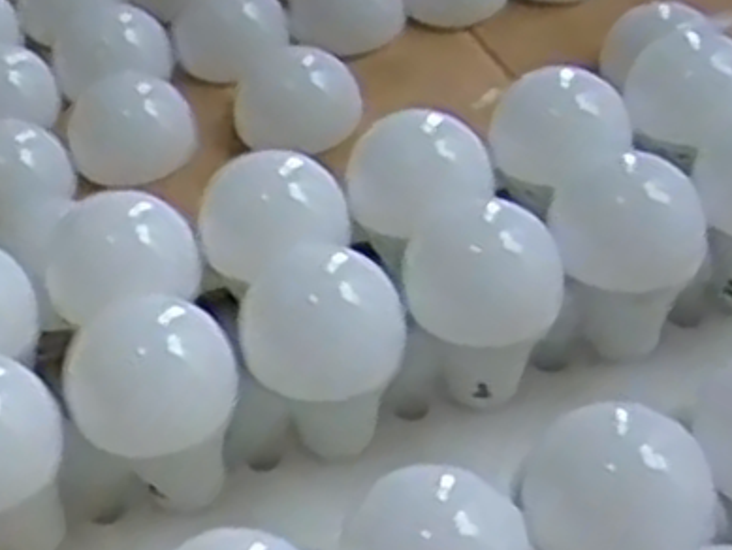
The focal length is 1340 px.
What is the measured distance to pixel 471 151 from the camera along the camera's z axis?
23.66 inches

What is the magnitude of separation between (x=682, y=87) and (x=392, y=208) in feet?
0.53

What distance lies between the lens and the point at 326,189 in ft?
1.93

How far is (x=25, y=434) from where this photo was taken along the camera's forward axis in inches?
20.23

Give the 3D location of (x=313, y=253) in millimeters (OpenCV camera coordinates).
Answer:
(-22, -9, 548)

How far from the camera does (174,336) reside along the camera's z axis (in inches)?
20.68

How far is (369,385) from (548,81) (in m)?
0.18

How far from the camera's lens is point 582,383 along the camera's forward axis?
61.4 centimetres

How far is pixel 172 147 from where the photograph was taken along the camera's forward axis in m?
0.69

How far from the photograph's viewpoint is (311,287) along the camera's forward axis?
1.769 ft

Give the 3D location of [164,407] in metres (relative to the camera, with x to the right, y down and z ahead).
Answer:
(-0.077, 0.050, 0.516)

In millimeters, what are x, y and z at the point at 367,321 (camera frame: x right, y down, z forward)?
(1, 18, 538)

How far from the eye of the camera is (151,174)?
695 millimetres

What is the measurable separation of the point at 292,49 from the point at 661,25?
200 millimetres

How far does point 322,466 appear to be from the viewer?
58.5cm
